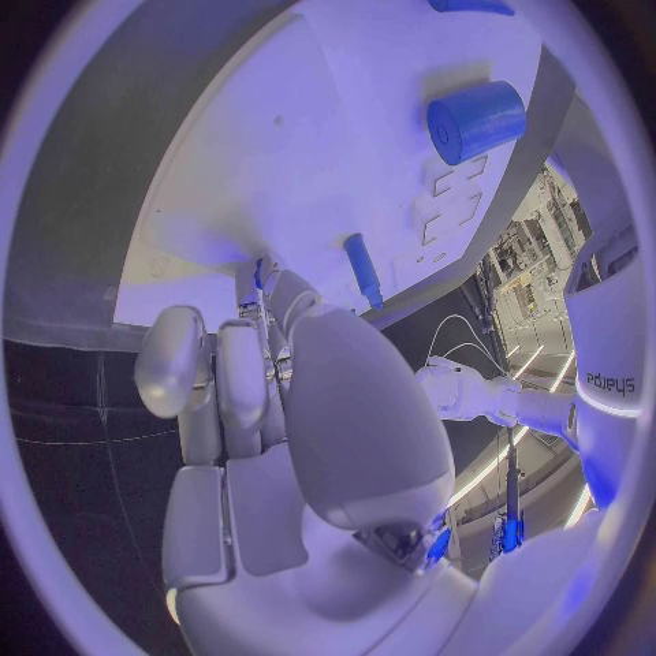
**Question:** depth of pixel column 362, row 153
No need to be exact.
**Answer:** That's 9 cm.

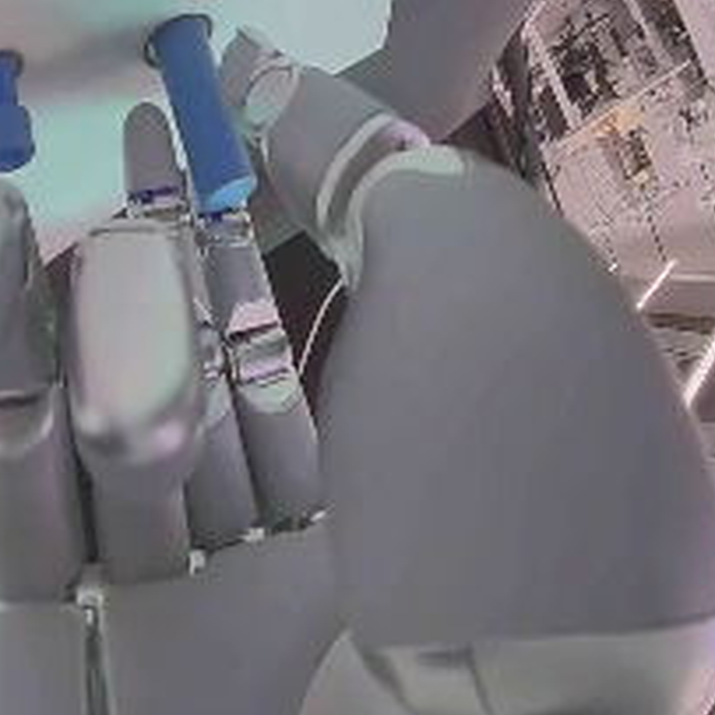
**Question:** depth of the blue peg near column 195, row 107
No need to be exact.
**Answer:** That's 11 cm.

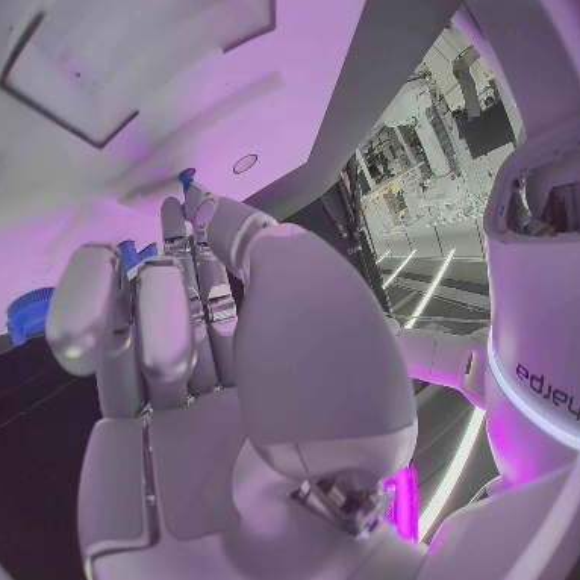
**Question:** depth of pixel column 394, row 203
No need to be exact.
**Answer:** That's 320 cm.

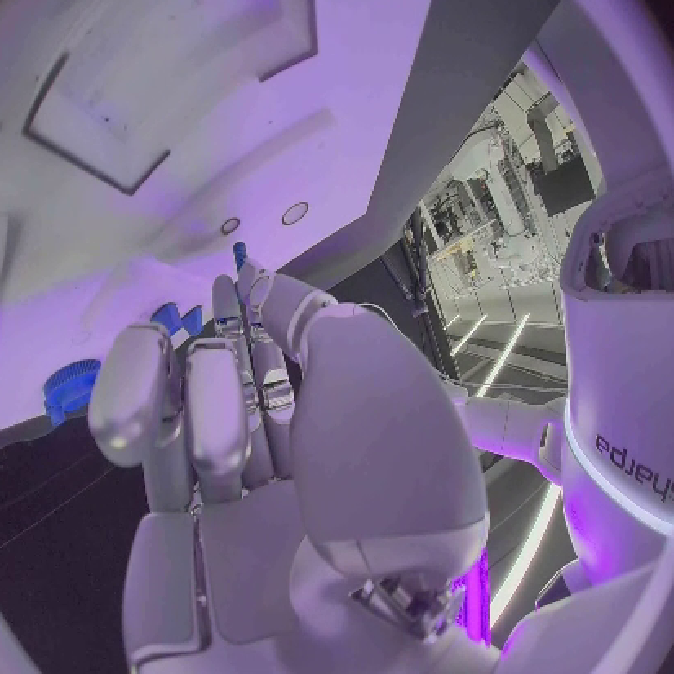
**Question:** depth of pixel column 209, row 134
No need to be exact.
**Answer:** That's 6 cm.

